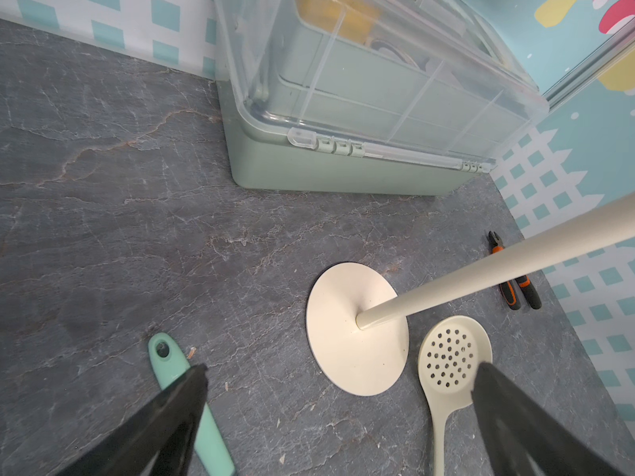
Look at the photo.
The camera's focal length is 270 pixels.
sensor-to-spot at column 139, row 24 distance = 34.7 cm
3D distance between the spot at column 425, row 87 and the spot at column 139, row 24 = 36.0 cm
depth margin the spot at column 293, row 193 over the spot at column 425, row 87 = 10.5 cm
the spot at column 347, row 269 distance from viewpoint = 33.3 cm
